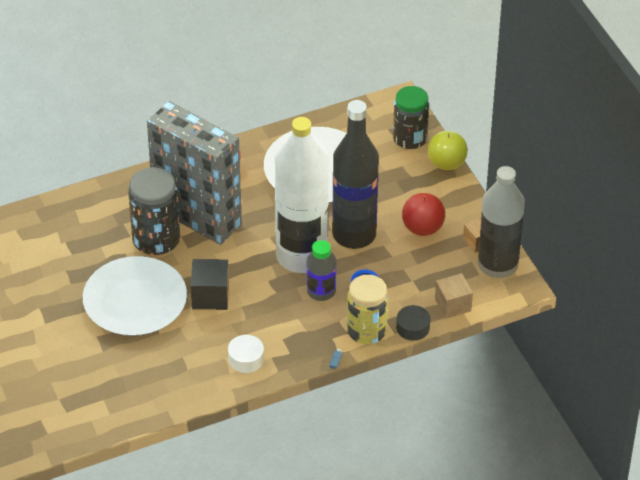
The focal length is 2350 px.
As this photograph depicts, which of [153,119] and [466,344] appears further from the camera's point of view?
[466,344]

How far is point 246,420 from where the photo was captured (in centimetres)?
457.4

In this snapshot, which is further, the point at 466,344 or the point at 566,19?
the point at 466,344

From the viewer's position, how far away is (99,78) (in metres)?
5.217

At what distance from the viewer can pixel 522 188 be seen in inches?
173.71

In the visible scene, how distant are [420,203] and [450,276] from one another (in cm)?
15.4

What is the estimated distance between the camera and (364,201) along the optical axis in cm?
390.2

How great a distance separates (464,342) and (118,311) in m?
1.038

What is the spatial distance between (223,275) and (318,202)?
19.9cm

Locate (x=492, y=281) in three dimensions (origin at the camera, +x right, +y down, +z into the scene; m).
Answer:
(0.289, 0.070, 3.936)

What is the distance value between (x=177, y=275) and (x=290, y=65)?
1.415 m

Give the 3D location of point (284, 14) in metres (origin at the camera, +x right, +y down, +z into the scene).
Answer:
(-0.081, -0.515, 5.361)

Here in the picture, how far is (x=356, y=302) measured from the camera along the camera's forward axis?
377.2 cm

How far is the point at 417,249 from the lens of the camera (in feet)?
13.071

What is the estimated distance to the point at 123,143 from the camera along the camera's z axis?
16.672ft

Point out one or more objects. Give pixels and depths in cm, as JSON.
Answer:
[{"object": "jar", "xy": [367, 309], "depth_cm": 377.4}, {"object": "cube", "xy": [210, 284], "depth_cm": 385.1}]

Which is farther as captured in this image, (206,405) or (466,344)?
(466,344)

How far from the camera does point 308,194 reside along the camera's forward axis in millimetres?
3806
